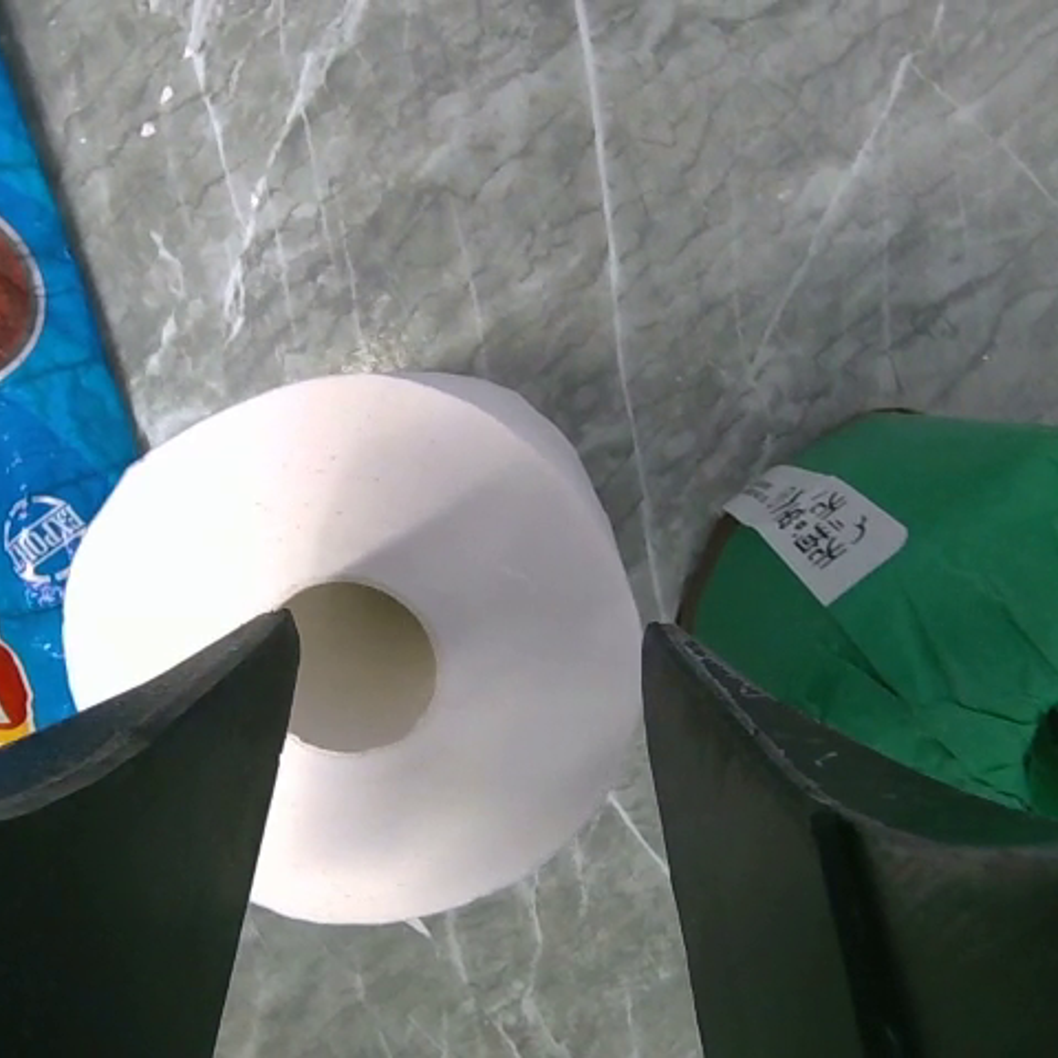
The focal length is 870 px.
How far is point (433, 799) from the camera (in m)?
0.17
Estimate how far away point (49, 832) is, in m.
0.07
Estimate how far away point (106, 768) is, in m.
0.08
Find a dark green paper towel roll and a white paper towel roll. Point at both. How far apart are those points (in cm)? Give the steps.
Dark green paper towel roll: at (1015, 651), depth ≈ 14.6 cm
White paper towel roll: at (426, 527), depth ≈ 15.8 cm
Gap across the image ≈ 10.4 cm
Depth gap = 15.8 − 14.6 = 1.2 cm
Distance = √(gap across the image² + depth gap²) = √(10.4² + 1.2²) = 10.5 cm
